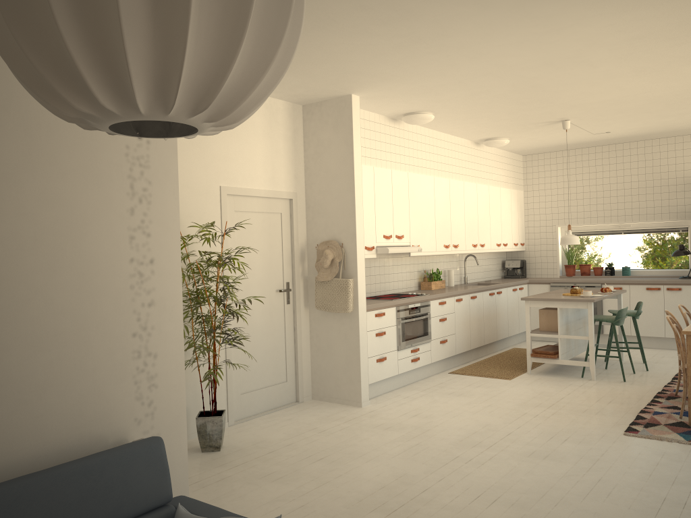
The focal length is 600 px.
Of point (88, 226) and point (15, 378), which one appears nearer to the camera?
point (15, 378)

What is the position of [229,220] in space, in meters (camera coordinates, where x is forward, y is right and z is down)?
(5.15, -1.00, -0.29)

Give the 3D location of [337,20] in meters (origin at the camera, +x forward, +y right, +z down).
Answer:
(3.76, -0.05, -1.47)

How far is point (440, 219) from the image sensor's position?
7.40 metres

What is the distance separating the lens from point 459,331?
285 inches

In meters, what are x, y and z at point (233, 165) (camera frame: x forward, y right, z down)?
(5.16, -0.97, -0.77)

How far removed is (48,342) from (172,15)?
165 cm

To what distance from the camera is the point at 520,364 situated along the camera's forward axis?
23.8ft

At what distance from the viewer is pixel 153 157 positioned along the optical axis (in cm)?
249

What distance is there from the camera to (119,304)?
2351mm

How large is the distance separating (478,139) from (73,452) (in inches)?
272

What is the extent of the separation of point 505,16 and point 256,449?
345 centimetres

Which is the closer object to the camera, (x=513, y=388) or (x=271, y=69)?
(x=271, y=69)

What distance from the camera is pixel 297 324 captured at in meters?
5.75

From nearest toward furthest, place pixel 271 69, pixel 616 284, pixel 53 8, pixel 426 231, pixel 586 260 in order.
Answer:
pixel 53 8 → pixel 271 69 → pixel 426 231 → pixel 616 284 → pixel 586 260

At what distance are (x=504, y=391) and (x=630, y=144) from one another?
4739mm

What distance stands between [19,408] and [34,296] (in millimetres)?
383

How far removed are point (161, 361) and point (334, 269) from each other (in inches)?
125

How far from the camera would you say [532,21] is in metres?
3.88

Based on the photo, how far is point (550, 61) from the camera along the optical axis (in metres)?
4.74

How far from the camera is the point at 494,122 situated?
275 inches

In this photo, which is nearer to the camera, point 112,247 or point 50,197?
point 50,197

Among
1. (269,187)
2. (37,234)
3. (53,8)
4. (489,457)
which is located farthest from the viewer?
(269,187)
